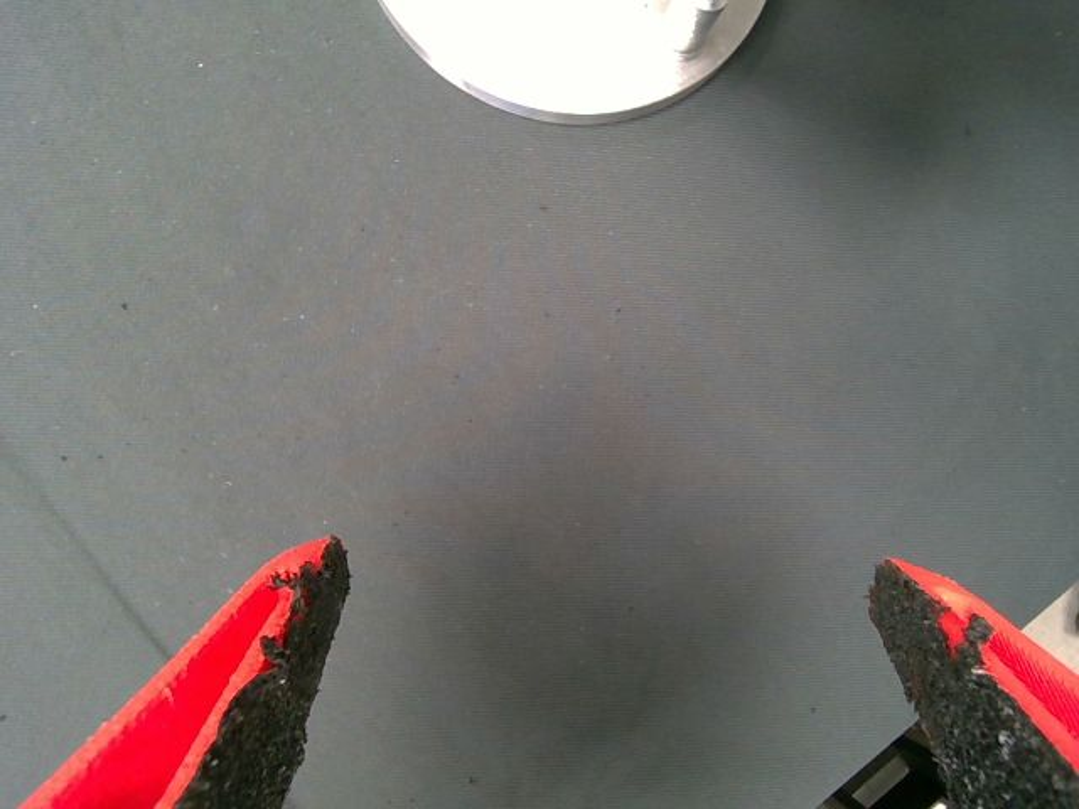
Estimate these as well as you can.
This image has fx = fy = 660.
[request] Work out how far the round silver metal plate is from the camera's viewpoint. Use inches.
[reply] roughly 8 in
